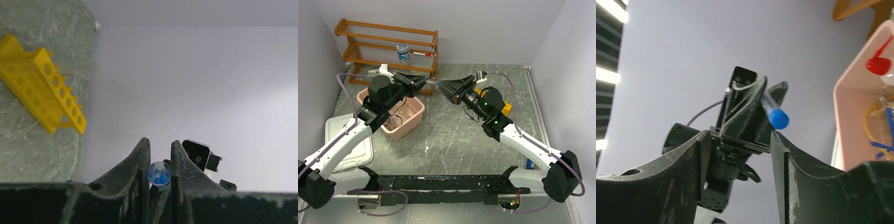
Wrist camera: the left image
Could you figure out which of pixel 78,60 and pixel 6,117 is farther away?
pixel 78,60

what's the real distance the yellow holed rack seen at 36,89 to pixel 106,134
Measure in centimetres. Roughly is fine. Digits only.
34

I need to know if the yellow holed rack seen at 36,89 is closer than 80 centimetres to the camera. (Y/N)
Y

